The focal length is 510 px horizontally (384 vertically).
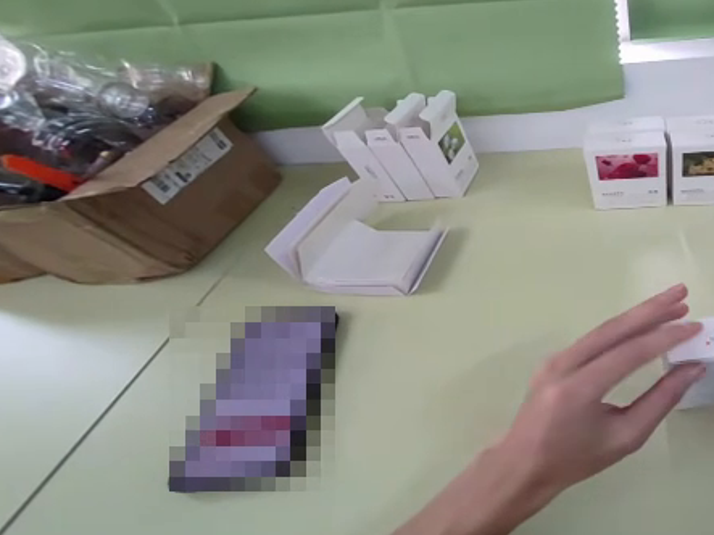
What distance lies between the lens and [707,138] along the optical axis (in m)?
0.379

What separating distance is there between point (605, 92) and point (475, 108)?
0.150 meters

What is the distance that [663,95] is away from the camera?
1.524 ft

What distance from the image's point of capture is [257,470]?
1.504ft

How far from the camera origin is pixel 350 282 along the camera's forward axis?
1.769 ft

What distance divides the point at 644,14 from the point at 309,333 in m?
0.563

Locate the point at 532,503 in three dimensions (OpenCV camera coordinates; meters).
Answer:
(0.086, 0.161, 0.279)

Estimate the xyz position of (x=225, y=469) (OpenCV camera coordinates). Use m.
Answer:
(-0.073, 0.176, 0.457)

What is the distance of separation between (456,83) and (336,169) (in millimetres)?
236

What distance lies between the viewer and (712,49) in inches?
16.84

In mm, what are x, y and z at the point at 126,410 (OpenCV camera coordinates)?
(-156, 141, 553)

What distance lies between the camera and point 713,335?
0.835 ft

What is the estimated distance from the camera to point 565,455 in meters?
0.262

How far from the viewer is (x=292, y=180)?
0.745m

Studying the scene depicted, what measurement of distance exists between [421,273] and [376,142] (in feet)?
0.599

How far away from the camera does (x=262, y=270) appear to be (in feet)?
2.053
